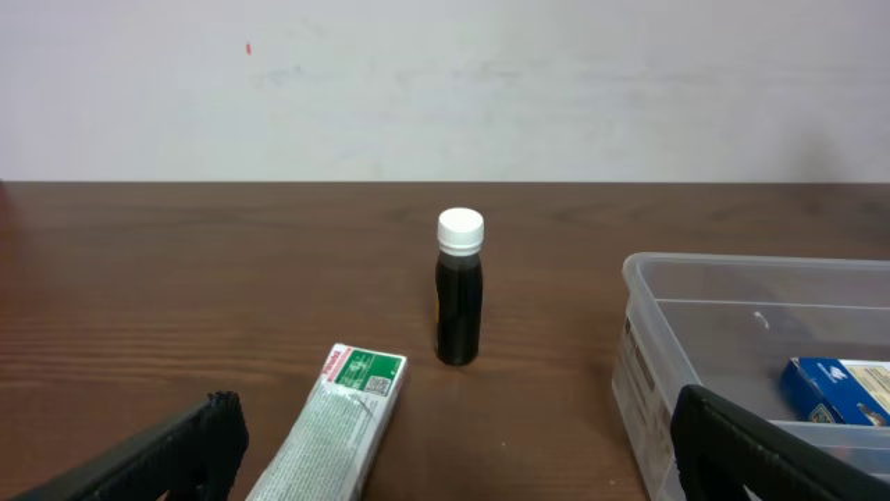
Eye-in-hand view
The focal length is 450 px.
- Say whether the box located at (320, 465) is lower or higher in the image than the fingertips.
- Lower.
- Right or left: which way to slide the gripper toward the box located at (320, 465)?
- Left.
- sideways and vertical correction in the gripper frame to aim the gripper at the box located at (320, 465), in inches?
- Left by 2.6 inches / down by 5.1 inches.
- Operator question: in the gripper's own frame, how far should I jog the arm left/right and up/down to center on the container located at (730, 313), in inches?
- Right by 7.4 inches / down by 3.8 inches.
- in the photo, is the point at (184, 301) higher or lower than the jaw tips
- Higher.
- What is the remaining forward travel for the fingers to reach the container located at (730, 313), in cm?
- Around 17.9 centimeters.
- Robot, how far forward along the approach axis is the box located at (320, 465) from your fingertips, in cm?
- Around 9.0 centimeters.
